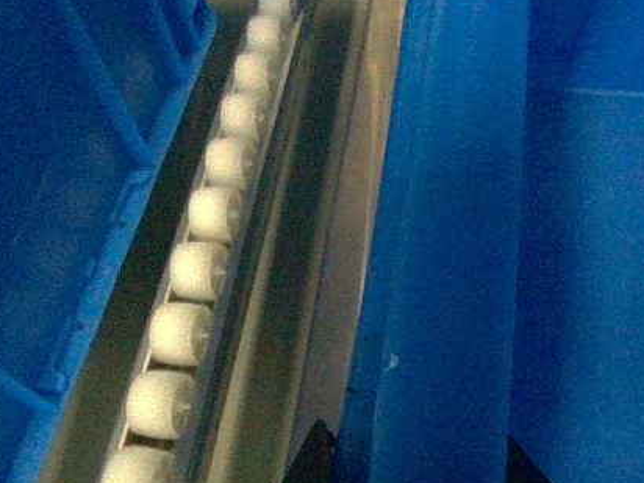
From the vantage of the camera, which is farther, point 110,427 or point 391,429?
point 110,427

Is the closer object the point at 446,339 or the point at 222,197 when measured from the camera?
the point at 446,339

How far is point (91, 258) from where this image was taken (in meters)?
0.312

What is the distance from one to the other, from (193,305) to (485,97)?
232mm

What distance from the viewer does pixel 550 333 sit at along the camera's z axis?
0.798 feet

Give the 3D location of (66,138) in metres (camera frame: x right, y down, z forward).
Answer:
(-0.109, -0.044, 0.283)

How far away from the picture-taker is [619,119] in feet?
0.927

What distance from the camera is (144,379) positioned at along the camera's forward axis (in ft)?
0.924

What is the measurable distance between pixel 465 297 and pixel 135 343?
0.827 ft

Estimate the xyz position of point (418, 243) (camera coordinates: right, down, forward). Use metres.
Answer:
(0.012, 0.000, 0.081)

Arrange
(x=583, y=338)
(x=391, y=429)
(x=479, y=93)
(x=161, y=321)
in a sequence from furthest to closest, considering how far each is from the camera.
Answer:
(x=161, y=321), (x=583, y=338), (x=479, y=93), (x=391, y=429)

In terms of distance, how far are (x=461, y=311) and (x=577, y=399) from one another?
0.597ft

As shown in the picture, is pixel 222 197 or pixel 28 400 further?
pixel 222 197

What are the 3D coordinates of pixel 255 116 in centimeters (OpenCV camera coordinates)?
(-3.8, -7.2, 38.1)

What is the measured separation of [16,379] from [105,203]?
9.8 centimetres

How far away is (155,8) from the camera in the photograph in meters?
0.347

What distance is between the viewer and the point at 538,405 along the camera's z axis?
9.13 inches

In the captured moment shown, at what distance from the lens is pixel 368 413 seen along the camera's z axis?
0.076 m

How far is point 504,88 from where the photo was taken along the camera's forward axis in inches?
3.75

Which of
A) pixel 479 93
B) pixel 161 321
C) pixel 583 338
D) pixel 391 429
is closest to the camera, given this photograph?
pixel 391 429

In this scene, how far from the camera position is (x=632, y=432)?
223mm

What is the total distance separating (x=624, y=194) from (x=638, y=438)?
103 millimetres
